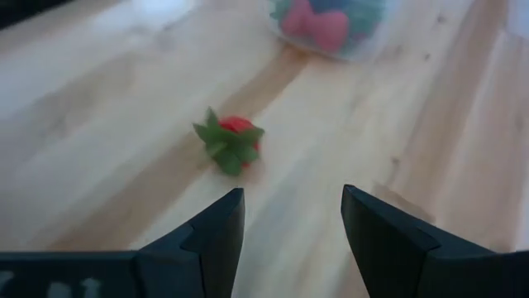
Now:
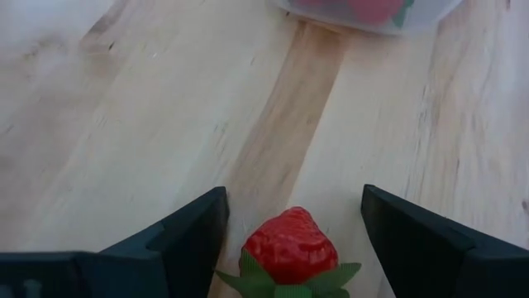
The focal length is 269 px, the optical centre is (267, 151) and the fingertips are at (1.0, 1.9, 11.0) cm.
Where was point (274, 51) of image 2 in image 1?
[264, 58]
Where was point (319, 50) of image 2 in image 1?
[292, 61]
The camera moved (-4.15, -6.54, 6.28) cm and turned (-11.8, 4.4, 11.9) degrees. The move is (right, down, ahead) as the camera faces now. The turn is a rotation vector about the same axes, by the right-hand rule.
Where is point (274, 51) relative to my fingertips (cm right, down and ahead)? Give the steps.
Match in image 1: (264, 58)
Lens distortion: small
Without the rotation = (264, 58) rotated by (11.8, -4.4, -11.9) degrees = (215, -5)
Disparity in x = 215 − 274 = -59 px
Pixels from centre = 215 − 267 = -52 px
Depth = (focal length × move right − pixels from centre × move ahead) ÷ disparity = (269 × (-4.15) − (-52) × 6.28) ÷ (-59) = (-1116.35 − (-326.56)) ÷ (-59) = -789.79 ÷ (-59) = 13.4 cm
Right of the camera = (x − centre x) × depth ÷ focal length = (274 − 267) × 13.4 ÷ 269 = 0.3 cm
Down from the camera = (y − centre y) × depth ÷ focal length = (51 − 151) × 13.4 ÷ 269 = -5.0 cm
Offset = (right, down, depth) − fingertips = (0.3, -5.0, 13.4) − (1.0, 1.9, 11.0) = (-0.7, -6.9, 2.4) cm
Between the fingers? no
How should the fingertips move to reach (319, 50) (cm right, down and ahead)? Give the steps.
Match in image 1: (292, 61)
Lens distortion: small
Without the rotation = (292, 61) rotated by (11.8, -4.4, -11.9) degrees = (246, -7)
Disparity in x = 246 − 319 = -73 px
Pixels from centre = 246 − 267 = -21 px
Depth = (focal length × move right − pixels from centre × move ahead) ÷ disparity = (269 × (-4.15) − (-21) × 6.28) ÷ (-73) = (-1116.35 − (-131.88)) ÷ (-73) = -984.47 ÷ (-73) = 13.5 cm
Right of the camera = (x − centre x) × depth ÷ focal length = (319 − 267) × 13.5 ÷ 269 = 2.6 cm
Down from the camera = (y − centre y) × depth ÷ focal length = (50 − 151) × 13.5 ÷ 269 = -5.1 cm
Offset = (right, down, depth) − fingertips = (2.6, -5.1, 13.5) − (1.0, 1.9, 11.0) = (1.6, -7.0, 2.5) cm
Between the fingers? no
